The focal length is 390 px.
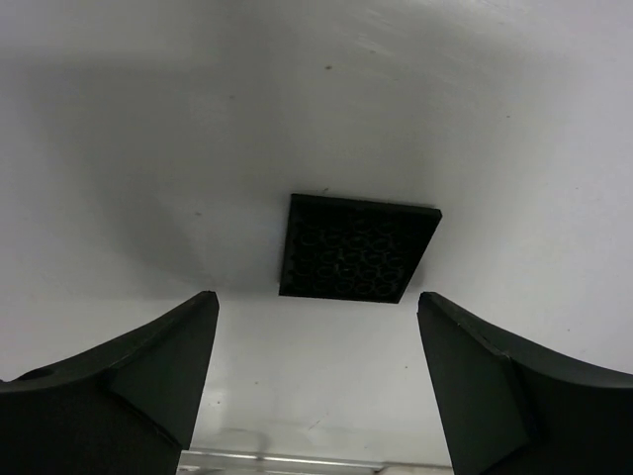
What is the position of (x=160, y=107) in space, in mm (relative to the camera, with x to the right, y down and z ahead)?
(-41, -34, 97)

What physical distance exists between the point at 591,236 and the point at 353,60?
0.11 m

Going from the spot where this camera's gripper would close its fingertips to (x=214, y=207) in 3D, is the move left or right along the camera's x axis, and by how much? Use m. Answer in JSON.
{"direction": "left", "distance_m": 0.031}

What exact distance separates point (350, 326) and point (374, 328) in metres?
0.01

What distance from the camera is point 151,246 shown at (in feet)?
0.43

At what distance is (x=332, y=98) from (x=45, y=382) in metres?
0.08

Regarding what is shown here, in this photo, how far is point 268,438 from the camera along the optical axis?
277mm

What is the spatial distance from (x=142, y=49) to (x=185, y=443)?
0.352ft

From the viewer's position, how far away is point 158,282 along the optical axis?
0.480 feet

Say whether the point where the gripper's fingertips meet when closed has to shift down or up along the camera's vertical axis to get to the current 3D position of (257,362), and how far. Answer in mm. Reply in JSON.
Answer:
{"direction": "down", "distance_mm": 38}

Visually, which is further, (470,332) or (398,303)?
(398,303)

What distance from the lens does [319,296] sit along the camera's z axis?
0.490ft

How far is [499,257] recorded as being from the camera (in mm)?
142

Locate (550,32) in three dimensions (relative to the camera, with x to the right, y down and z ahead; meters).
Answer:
(0.051, -0.047, 0.087)

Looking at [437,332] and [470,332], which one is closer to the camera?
[470,332]

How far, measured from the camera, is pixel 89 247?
132 millimetres

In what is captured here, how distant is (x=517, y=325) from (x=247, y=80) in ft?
0.51

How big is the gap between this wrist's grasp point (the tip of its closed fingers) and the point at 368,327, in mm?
37

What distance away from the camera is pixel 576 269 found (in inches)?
5.84

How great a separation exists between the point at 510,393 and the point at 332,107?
0.251ft

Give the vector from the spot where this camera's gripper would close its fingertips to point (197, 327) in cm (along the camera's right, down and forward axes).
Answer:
(-3.8, 0.6, -2.5)

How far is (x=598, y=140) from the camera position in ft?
0.35

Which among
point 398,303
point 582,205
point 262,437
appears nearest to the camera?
point 582,205

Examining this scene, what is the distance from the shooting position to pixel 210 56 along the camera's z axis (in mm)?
89

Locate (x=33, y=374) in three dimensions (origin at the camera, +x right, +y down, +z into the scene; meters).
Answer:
(-0.056, 0.026, 0.075)

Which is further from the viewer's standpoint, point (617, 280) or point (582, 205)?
point (617, 280)

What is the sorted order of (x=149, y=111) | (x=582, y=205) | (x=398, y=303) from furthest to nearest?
(x=398, y=303), (x=582, y=205), (x=149, y=111)
